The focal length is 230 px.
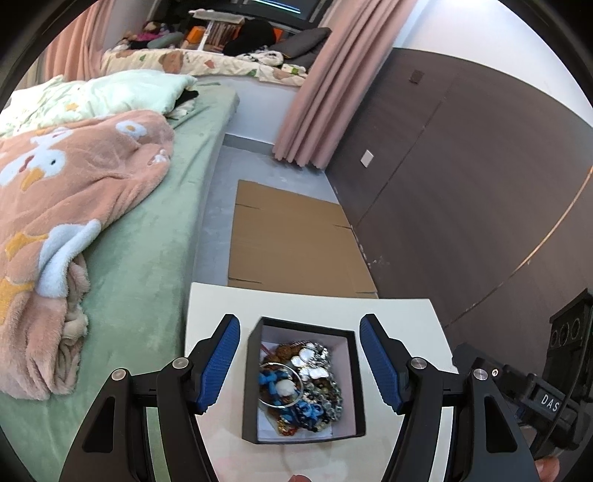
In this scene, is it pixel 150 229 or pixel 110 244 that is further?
pixel 150 229

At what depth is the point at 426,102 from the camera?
797 mm

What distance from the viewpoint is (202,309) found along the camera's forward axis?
0.24 metres

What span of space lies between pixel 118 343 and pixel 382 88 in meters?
1.67

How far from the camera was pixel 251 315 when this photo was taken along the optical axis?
0.26m

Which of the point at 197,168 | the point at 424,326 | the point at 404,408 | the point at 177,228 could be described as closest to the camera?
the point at 404,408

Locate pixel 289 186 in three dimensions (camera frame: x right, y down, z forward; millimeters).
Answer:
(-56, -448, 1384)

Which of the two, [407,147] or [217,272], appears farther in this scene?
[407,147]

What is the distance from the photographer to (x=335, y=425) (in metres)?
0.20

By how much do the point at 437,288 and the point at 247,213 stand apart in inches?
35.38

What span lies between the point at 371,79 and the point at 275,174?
943 mm

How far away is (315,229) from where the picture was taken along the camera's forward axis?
118.5cm

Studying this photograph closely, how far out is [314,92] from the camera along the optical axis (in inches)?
44.23

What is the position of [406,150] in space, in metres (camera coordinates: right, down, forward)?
(0.531, -0.528, 0.942)

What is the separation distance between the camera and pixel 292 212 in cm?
120.4

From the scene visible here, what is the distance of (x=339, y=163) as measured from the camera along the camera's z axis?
1523mm

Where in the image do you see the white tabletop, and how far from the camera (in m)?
(400, 314), 0.362 m

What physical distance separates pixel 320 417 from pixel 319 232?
1.04 m
